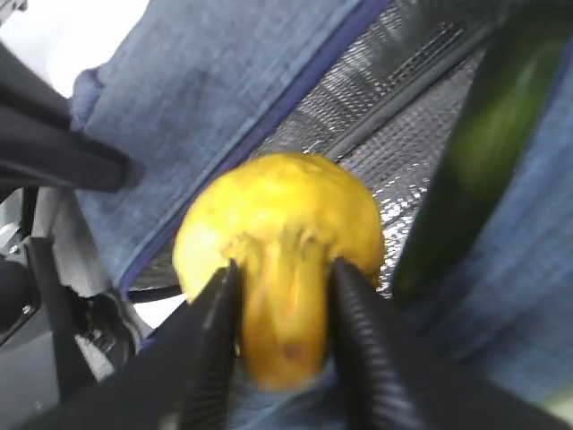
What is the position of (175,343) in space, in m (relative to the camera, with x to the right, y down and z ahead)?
(-0.020, 0.026, 0.079)

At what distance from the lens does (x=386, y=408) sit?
0.210 ft

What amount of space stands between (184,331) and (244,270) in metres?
0.022

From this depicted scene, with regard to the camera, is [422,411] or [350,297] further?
[350,297]

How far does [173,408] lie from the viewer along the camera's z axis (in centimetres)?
6.0

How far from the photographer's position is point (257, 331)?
0.094 meters

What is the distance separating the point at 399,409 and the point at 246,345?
1.68 inches

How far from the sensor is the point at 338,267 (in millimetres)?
110

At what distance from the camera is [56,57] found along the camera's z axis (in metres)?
0.618

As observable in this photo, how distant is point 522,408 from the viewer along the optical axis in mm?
59

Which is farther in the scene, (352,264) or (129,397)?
(352,264)

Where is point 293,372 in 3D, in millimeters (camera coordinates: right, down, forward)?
(1, 36, 92)

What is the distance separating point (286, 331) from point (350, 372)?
1.6 cm

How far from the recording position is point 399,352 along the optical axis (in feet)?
0.248

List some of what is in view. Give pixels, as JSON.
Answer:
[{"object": "cucumber", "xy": [488, 143]}]

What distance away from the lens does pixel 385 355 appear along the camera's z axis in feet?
0.245
